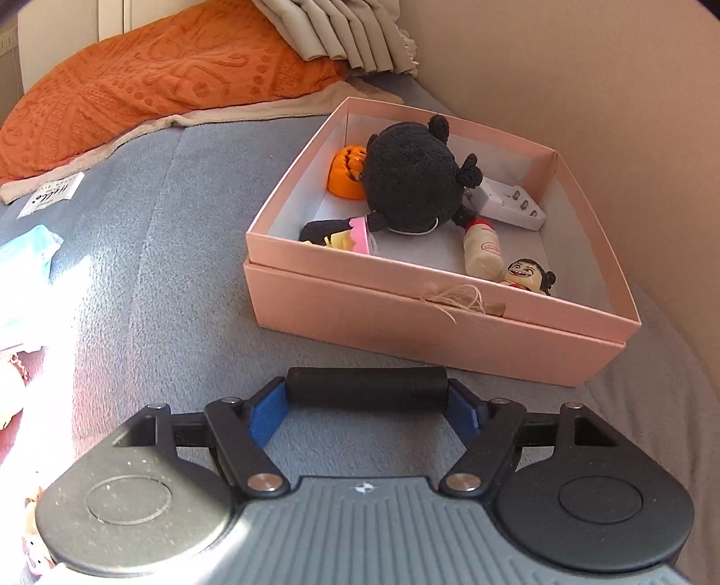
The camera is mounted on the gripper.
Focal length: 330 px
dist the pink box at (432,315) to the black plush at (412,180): 10 cm
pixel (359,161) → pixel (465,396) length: 20 cm
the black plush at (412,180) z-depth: 20 cm
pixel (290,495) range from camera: 5 cm
